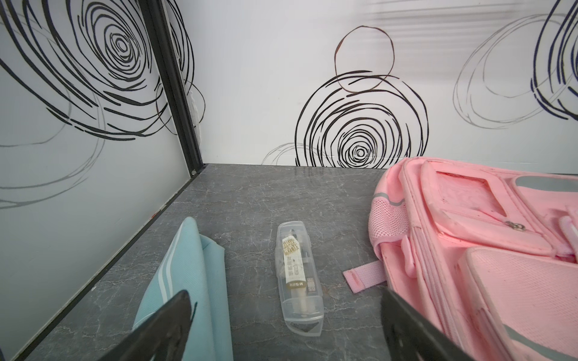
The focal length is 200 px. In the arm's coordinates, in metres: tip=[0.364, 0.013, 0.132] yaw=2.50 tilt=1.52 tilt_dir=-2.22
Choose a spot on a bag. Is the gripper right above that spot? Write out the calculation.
Bag: pixel (470, 227)
Going straight down, the gripper lands: below the picture
Error right in the picture ≈ 0.202 m
Error up in the picture ≈ 0.107 m
Picture right, in the arm's axes = (cos(yaw), sin(yaw)) = (cos(2.50), sin(2.50)) = (-0.801, 0.598)
Picture up, in the arm's axes = (-sin(yaw), cos(yaw)) = (-0.598, -0.801)
Move = error right · picture right + error up · picture up = 0.202 · (-0.801, 0.598) + 0.107 · (-0.598, -0.801) = (-0.226, 0.035) m
New position = tip + move = (0.364, 0.013) + (-0.226, 0.035) = (0.138, 0.048) m
Length of the move = √((-0.226)² + 0.035²) = 0.229 m
Lined up (within 0.02 m)? 0.229 ≥ 0.02, so no
